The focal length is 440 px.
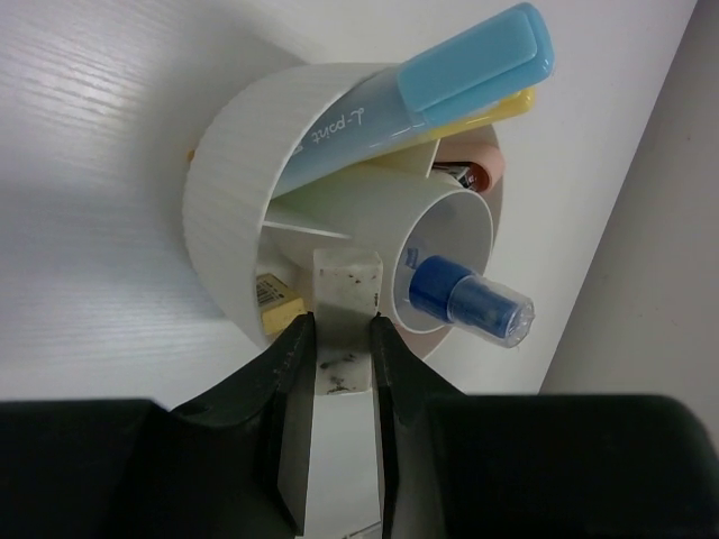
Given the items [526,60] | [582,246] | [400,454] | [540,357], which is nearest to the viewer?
[400,454]

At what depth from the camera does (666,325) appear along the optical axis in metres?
0.61

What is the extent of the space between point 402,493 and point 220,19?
0.21m

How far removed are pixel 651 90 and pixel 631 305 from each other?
298mm

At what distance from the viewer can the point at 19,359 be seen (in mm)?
195

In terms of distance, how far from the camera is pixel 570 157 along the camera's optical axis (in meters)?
0.47

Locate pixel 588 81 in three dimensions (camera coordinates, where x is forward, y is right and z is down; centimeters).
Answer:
(43.8, 22.6, -19.0)

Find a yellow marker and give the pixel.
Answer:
(500, 110)

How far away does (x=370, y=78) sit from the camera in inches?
6.16

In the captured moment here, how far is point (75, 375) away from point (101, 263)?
0.06 metres

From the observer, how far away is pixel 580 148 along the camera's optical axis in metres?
0.48

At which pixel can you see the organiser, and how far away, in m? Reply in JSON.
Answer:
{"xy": [243, 168], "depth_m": 0.159}

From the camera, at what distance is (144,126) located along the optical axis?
0.644ft

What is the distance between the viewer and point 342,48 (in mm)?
248

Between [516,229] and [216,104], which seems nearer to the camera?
[216,104]

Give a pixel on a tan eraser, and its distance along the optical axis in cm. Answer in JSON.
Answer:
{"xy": [276, 302], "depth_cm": 21.4}

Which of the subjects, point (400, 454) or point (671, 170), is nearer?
point (400, 454)

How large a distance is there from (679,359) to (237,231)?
2.203ft

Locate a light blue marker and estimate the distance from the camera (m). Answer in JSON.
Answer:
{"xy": [426, 94], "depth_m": 0.143}

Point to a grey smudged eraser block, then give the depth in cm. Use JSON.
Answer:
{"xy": [346, 286], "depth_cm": 13.4}

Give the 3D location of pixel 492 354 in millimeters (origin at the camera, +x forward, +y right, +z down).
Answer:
(508, 149, 97)

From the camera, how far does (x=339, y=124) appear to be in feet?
0.51
